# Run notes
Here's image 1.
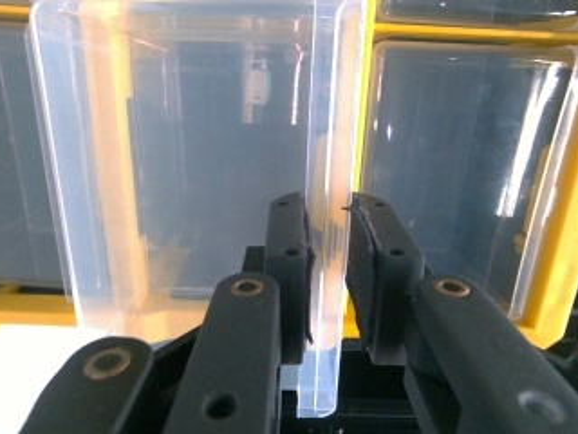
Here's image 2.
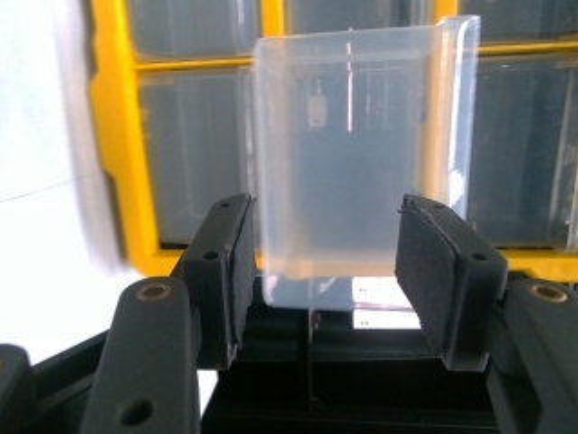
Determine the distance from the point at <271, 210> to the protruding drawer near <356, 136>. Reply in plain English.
The vector from the point at <271, 210> to the protruding drawer near <356, 136> has a length of 1.8 in.

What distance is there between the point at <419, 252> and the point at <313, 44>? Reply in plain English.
The straight-line distance between the point at <419, 252> and the point at <313, 44> is 3.8 in.

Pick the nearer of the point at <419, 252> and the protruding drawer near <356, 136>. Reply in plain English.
Between the point at <419, 252> and the protruding drawer near <356, 136>, the one closer to the camera is the point at <419, 252>.

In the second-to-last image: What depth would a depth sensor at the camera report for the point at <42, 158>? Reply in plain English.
The picture puts the point at <42, 158> at a depth of 6.4 in.

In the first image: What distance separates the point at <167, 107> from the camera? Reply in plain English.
Seen from the camera, the point at <167, 107> lies at a depth of 6.1 in.

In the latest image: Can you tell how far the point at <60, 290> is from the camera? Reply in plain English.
The scene depth at the point at <60, 290> is 8.5 in.

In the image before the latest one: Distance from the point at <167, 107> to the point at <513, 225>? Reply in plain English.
Straight-line distance, the point at <513, 225> to the point at <167, 107>: 6.2 in.

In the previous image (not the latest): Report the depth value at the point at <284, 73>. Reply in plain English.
The distance between the lens and the point at <284, 73> is 5.8 in.

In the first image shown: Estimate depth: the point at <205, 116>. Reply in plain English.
The camera sees the point at <205, 116> at a depth of 6.2 in.

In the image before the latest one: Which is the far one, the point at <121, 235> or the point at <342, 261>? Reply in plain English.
In terms of distance to the camera, between the point at <121, 235> and the point at <342, 261> the larger belongs to the point at <121, 235>.

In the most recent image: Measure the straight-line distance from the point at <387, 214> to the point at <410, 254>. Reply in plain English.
The actual distance between the point at <387, 214> and the point at <410, 254> is close to 2.7 in.

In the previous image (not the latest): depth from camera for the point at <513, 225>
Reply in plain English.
The point at <513, 225> has a depth from the camera of 6.8 in.

